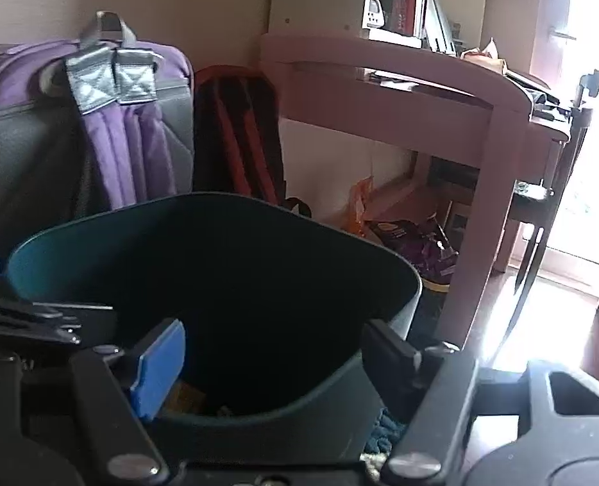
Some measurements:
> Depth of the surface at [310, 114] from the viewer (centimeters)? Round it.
85cm, roughly.
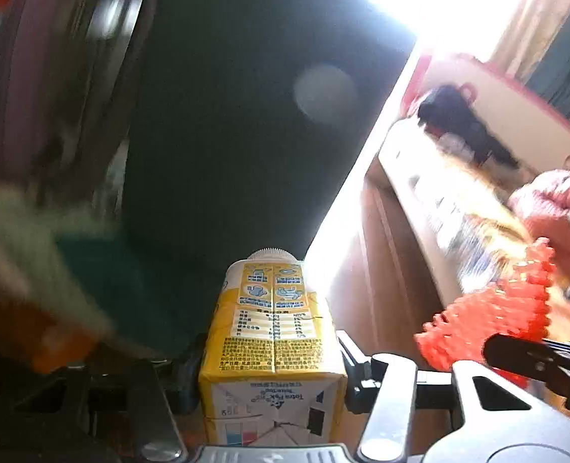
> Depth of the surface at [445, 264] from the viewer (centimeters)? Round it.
99cm, roughly.
